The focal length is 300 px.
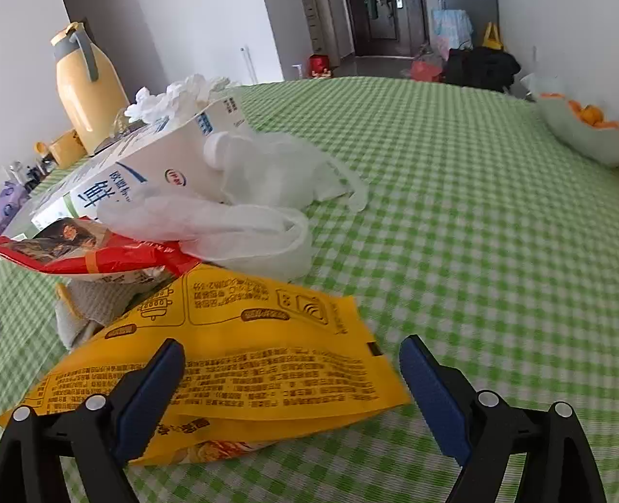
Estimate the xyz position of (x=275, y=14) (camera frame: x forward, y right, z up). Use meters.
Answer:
(2.109, -0.279, 2.212)

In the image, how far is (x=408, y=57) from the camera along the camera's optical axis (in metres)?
3.628

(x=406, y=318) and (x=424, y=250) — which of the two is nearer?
(x=406, y=318)

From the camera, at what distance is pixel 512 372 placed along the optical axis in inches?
4.78

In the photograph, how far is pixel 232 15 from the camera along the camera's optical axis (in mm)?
2104

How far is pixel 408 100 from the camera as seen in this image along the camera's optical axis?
1.244 feet

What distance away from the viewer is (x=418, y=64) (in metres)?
2.000

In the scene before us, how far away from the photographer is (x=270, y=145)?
0.200 metres

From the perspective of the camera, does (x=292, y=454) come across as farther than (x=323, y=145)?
No

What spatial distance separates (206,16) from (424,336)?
10.872 feet

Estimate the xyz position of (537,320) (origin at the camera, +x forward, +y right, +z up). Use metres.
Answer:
(0.137, 0.138, -0.040)

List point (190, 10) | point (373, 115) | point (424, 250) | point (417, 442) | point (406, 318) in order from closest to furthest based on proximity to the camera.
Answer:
point (417, 442) < point (406, 318) < point (424, 250) < point (373, 115) < point (190, 10)

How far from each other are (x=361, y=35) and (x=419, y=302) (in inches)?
192.23

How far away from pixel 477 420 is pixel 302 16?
3572 millimetres

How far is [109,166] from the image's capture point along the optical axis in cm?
18.5

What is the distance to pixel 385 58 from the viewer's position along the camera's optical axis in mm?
3681

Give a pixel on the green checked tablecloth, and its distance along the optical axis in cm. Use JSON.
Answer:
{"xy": [463, 189], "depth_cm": 22.6}

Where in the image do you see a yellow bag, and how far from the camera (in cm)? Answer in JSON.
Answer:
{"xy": [246, 358], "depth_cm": 11.4}

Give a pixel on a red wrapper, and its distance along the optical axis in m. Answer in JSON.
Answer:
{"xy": [102, 257], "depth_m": 0.143}

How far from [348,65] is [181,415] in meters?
4.301
